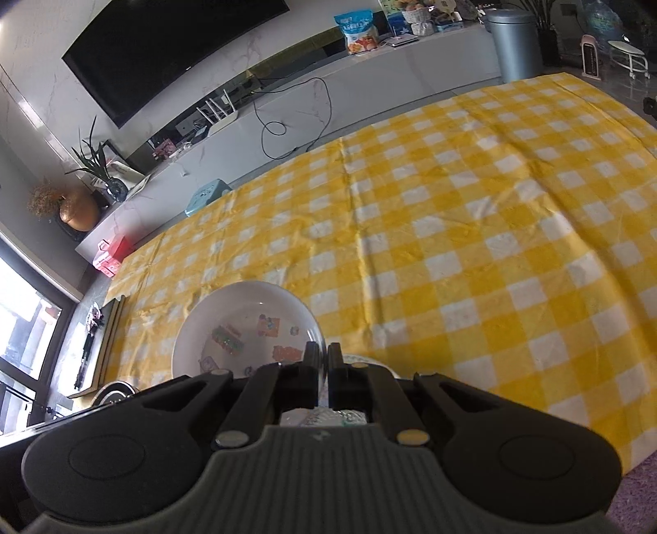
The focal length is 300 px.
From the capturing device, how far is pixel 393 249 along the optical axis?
0.316 meters

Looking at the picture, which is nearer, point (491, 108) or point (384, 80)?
point (491, 108)

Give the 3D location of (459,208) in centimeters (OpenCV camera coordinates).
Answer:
(14.7, -7.4, 30.6)

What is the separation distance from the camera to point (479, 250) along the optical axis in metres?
0.268

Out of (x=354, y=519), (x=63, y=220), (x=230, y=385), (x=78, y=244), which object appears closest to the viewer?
(x=354, y=519)

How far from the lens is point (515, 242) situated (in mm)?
252

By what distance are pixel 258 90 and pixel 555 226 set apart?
5.468 feet

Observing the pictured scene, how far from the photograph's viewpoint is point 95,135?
1.448 m

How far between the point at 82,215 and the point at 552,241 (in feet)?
8.222

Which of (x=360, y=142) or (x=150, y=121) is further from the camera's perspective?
(x=150, y=121)

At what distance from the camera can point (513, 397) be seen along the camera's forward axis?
182 millimetres

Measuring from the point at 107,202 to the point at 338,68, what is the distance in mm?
1861

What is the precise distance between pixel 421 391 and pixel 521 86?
1.941 feet

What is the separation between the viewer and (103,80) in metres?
1.139

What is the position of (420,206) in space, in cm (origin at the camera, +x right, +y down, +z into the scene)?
(11.1, -8.0, 33.5)

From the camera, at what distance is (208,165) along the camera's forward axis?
1539mm

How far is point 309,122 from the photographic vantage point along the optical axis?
1410 mm

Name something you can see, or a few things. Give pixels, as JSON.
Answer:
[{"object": "pale patterned plate", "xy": [381, 365]}]
